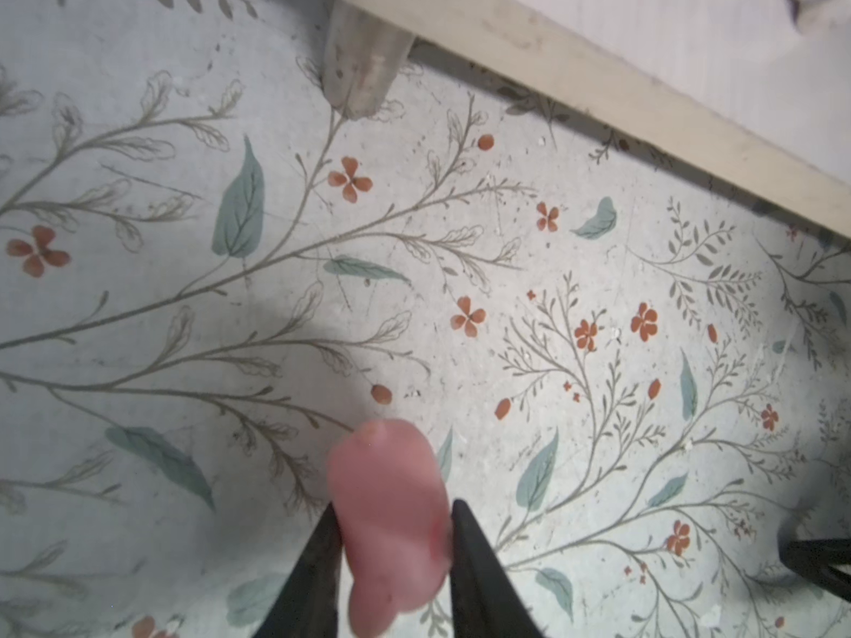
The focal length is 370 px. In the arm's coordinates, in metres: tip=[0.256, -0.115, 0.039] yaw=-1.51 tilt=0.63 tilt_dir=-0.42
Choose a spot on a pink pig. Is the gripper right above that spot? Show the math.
Pink pig: at (386, 485)
Where the gripper would land: (392, 524)
Error right in the picture ~ -0.004 m
Error up in the picture ~ 0.012 m
Picture right, in the arm's axes = (cos(yaw), sin(yaw)) = (cos(-1.51), sin(-1.51)) = (0.061, -0.998)
Picture up, in the arm's axes = (-sin(yaw), cos(yaw)) = (0.998, 0.061)
Move = error right * picture right + error up * picture up = -0.004 * (0.061, -0.998) + 0.012 * (0.998, 0.061) = (0.012, 0.005) m
Target = tip + move = (0.256, -0.115) + (0.012, 0.005) = (0.268, -0.110) m
Length of the move = sqrt(0.012**2 + 0.005**2) = 0.013 m
Lined up (within 0.02 m)? 0.013 < 0.02, so yes
